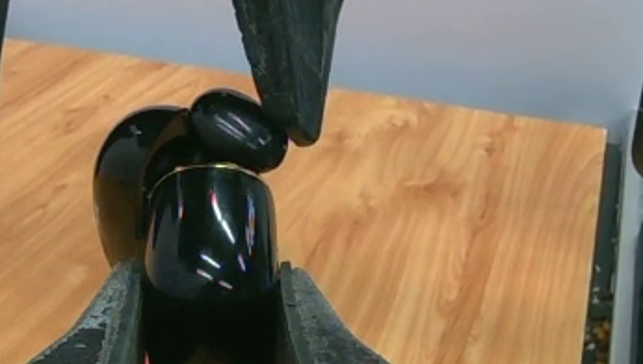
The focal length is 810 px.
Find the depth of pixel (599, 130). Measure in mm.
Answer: 707mm or so.
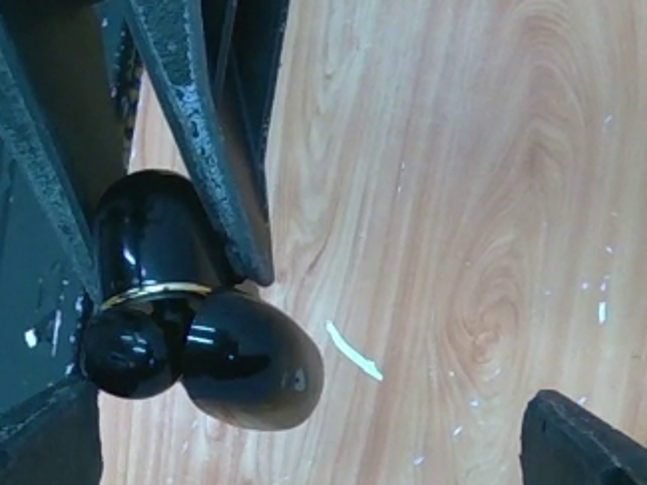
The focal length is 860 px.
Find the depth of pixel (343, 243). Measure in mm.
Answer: 367mm or so.
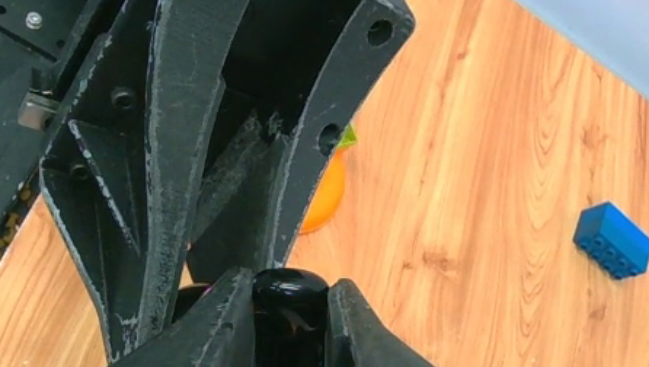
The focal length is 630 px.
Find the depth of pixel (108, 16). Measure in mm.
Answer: 170mm or so.
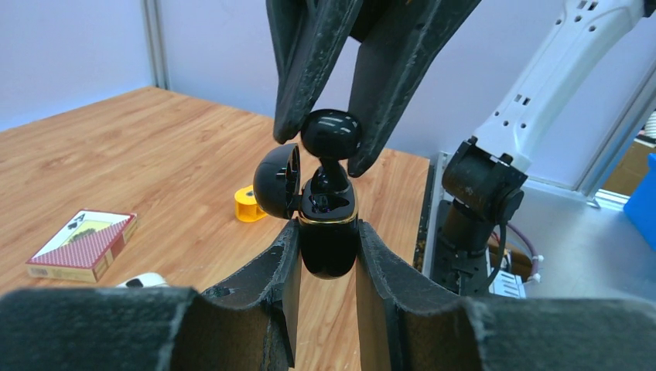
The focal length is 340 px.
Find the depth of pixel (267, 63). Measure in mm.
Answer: 756mm or so.
